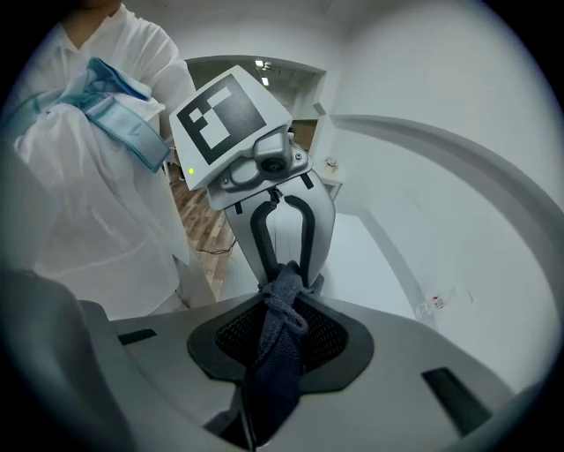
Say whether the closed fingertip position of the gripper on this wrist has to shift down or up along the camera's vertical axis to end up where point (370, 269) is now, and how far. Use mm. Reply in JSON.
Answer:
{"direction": "down", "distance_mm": 35}

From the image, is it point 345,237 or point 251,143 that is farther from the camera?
point 345,237

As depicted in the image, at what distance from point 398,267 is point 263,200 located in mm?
875

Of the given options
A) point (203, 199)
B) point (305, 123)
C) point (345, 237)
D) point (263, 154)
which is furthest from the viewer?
point (305, 123)

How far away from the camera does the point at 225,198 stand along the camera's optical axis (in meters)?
0.13

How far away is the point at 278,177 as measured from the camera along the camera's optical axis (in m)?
0.12

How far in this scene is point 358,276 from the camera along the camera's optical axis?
226mm

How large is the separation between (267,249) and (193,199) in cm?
244.5

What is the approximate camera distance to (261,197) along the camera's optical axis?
0.420 ft

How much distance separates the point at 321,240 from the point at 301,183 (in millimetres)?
59

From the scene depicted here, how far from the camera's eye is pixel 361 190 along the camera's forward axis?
1124 millimetres

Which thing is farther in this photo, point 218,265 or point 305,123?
point 305,123

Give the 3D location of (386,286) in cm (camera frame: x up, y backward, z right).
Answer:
(-11.8, -21.5, 20.8)

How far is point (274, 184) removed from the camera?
4.93 inches

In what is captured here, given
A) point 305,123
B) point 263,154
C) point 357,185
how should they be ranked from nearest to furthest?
1. point 263,154
2. point 357,185
3. point 305,123

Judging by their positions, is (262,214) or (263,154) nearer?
(263,154)

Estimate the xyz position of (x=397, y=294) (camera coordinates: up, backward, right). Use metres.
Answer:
(-0.134, -0.202, 0.229)

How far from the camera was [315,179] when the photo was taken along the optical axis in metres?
0.12

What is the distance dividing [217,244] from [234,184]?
1.49 metres

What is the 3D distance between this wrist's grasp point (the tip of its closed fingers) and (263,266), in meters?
0.03

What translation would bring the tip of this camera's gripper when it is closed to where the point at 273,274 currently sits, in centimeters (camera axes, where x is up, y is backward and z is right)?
(0.4, -2.8, -0.3)

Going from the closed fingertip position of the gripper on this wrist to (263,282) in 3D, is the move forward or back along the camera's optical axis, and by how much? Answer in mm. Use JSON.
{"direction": "forward", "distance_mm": 30}

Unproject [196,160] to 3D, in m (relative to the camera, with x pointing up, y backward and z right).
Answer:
(0.066, -0.108, -0.084)

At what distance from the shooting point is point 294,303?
0.254 ft

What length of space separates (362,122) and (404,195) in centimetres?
99.7

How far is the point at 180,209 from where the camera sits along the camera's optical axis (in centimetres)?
172.7

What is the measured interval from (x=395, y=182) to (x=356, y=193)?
442 mm
